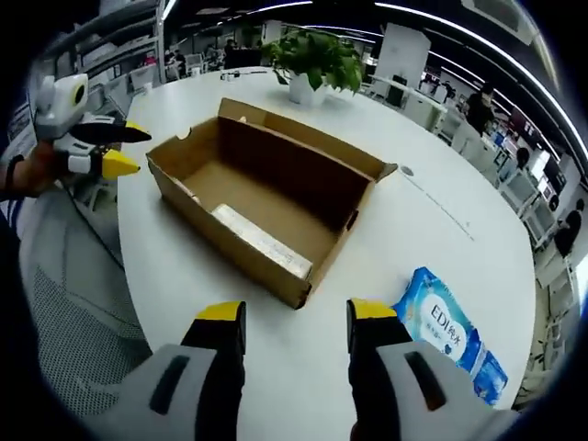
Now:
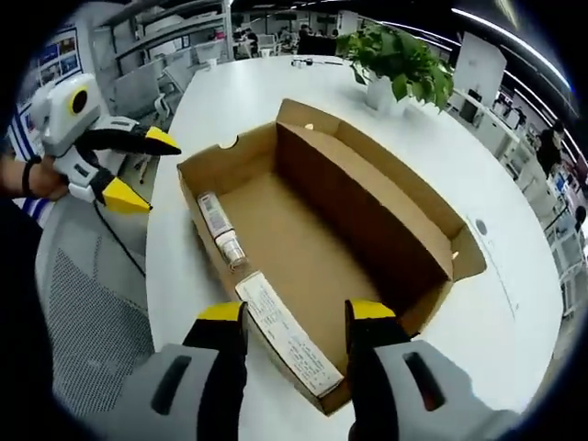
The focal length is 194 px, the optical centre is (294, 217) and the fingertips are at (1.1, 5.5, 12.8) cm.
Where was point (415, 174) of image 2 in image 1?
[333, 137]
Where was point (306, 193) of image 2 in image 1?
[248, 168]
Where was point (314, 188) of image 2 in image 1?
[254, 160]
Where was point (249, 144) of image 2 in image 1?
[200, 134]
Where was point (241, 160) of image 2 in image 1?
[194, 147]
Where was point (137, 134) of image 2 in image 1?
[119, 125]
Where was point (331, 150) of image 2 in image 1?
[264, 129]
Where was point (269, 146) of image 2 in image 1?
[215, 135]
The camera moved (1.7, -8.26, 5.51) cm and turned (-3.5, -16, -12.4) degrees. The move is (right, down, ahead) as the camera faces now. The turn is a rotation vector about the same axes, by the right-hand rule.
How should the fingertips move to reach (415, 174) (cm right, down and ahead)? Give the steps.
Match in image 1: (333, 137)
Lens distortion: noticeable, but triangulation still works here
Without the rotation = (333, 137) rotated by (3.5, 16, 12.4) degrees = (417, 130)
Disparity in y = 130 − 174 = -44 px
Pixels from centre = 130 − 217 = -87 px
Depth = (focal length × move down − pixels from centre × move ahead) / disparity = (194 × (-8.26) − (-87) × 5.51) / (-44) = (-1602.44 − (-479.37)) / (-44) = -1123.07 / (-44) = 25.5 cm
Right of the camera ≈ 18.9 cm
Down from the camera ≈ -6.7 cm
Offset = (right, down, depth) − fingertips = (18.9, -6.7, 25.5) − (1.1, 5.5, 12.8) = (17.8, -12.2, 12.7) cm
Would the fingertips close on that exact spot? no
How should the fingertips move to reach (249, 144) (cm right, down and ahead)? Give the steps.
Match in image 1: (200, 134)
Lens distortion: too large to triangulate
Depth ≈ 25.0 cm
Right of the camera ≈ -6.3 cm
Down from the camera ≈ -10.0 cm
Offset = (right, down, depth) − fingertips = (-6.3, -10.0, 25.0) − (1.1, 5.5, 12.8) = (-7.4, -15.5, 12.2) cm
Would the fingertips close on that exact spot? no
